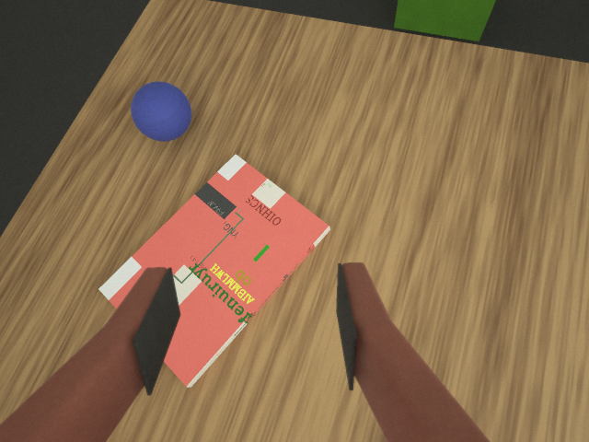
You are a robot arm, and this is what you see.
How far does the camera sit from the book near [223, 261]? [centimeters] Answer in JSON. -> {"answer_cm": 33.8}
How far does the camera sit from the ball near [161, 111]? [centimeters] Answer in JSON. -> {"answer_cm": 35.6}
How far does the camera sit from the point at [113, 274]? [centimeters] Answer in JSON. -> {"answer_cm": 34.4}
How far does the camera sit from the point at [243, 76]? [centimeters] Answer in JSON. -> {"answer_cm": 42.4}
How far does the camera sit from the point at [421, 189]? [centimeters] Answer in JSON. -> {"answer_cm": 35.3}
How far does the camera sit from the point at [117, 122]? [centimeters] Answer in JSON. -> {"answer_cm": 41.9}
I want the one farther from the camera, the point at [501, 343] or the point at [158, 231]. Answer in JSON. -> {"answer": "point at [158, 231]"}
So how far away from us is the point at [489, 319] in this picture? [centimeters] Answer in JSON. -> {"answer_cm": 30.5}
